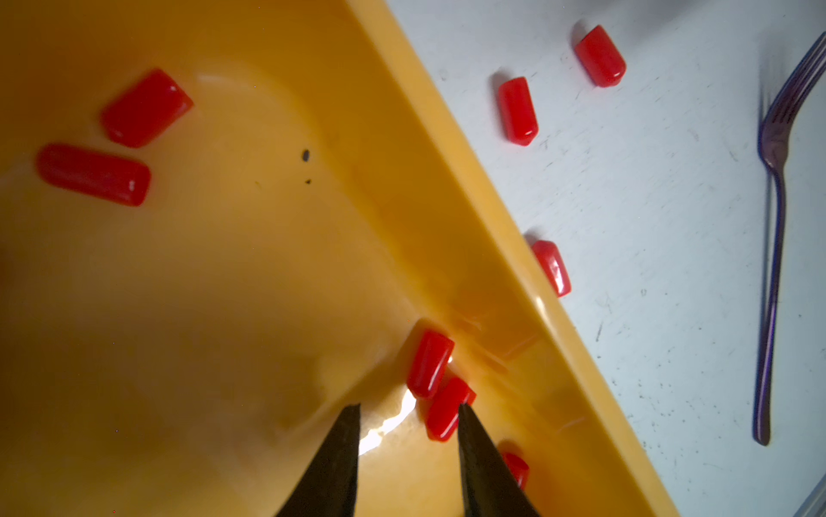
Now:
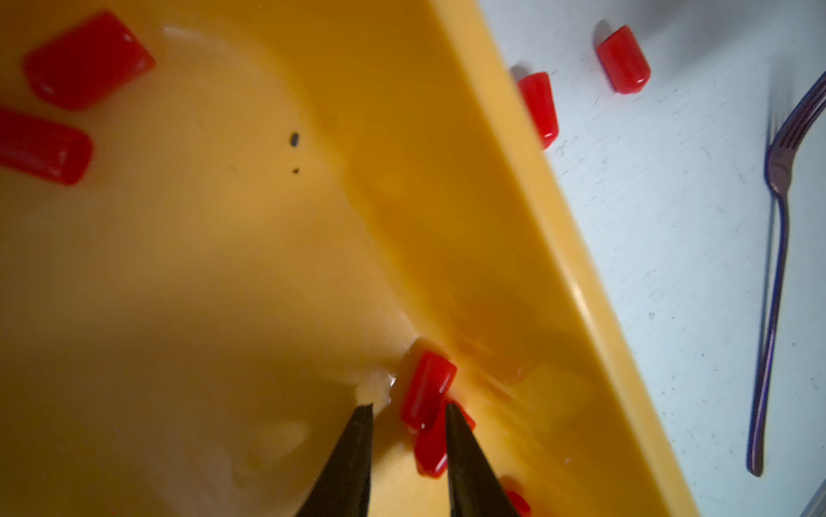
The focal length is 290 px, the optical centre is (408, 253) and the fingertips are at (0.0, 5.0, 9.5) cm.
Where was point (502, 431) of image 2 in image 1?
[499, 399]
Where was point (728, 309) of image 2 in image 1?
[725, 284]
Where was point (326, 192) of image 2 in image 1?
[334, 197]
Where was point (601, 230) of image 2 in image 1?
[588, 215]
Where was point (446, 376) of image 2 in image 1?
[444, 353]
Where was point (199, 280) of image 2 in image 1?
[235, 276]
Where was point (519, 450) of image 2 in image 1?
[516, 416]
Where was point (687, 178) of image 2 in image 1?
[674, 160]
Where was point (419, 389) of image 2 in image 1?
[421, 365]
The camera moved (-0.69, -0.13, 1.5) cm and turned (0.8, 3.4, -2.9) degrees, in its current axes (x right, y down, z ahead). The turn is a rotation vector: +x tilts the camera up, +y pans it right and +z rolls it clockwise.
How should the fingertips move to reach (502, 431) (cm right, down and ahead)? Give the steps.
Match in image 1: (499, 399)
Lens distortion: small
With the camera's turn undone = (499, 399) rotated by (-0.8, -3.4, 2.9) degrees = (474, 406)
Parallax in x = 474 - 502 = -28 px
Pixels from centre = 474 - 408 = 66 px
Depth = (focal length · move right - pixels from centre · move ahead) / parallax = (290 · (-0.69) - 66 · 1.5) / (-28) = (-200.1 - 99) / (-28) = -299.1 / (-28) = 10.7 cm
Right of the camera ≈ 3.5 cm
Down from the camera ≈ 6.2 cm
Offset = (right, down, depth) - fingertips = (3.5, 6.2, 10.7) - (0.0, 5.0, 9.5) = (3.5, 1.2, 1.2) cm
Between the fingers? maybe
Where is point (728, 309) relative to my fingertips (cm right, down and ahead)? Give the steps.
Match in image 1: (725, 284)
Lens distortion: small
With the camera's turn undone = (725, 284) rotated by (-0.8, -3.4, 2.9) degrees = (688, 301)
Parallax in x = 688 - 728 = -40 px
Pixels from centre = 688 - 408 = 280 px
Depth = (focal length · move right - pixels from centre · move ahead) / parallax = (290 · (-0.69) - 280 · 1.5) / (-40) = (-200.1 - 420) / (-40) = -620.1 / (-40) = 15.5 cm
Right of the camera = (x - centre x) · depth / focal length = (728 - 408) · 15.5 / 290 = 17.1 cm
Down from the camera = (y - centre y) · depth / focal length = (309 - 253) · 15.5 / 290 = 3.0 cm
Offset = (right, down, depth) - fingertips = (17.1, 3.0, 15.5) - (0.0, 5.0, 9.5) = (17.1, -2.0, 6.0) cm
Between the fingers? no
